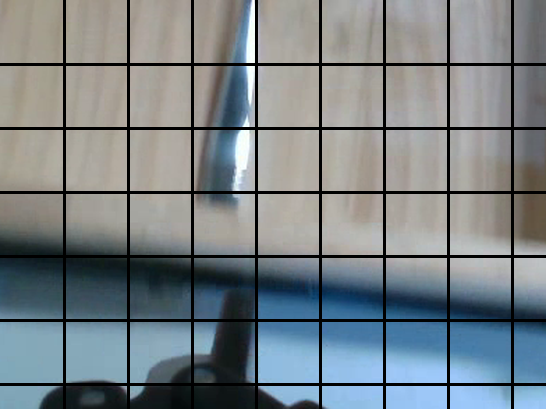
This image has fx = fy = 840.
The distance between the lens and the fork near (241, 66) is 40.2 centimeters.
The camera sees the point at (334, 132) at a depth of 40.4 centimeters.
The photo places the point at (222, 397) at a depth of 12.6 centimeters.
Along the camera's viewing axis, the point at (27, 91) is 39.5 centimeters out.
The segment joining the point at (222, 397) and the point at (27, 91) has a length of 30.1 centimeters.
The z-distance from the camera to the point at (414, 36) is 42.0 centimeters.
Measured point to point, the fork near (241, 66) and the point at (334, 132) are 5.5 centimeters apart.
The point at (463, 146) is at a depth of 40.7 centimeters.
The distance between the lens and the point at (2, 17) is 40.2 centimeters.
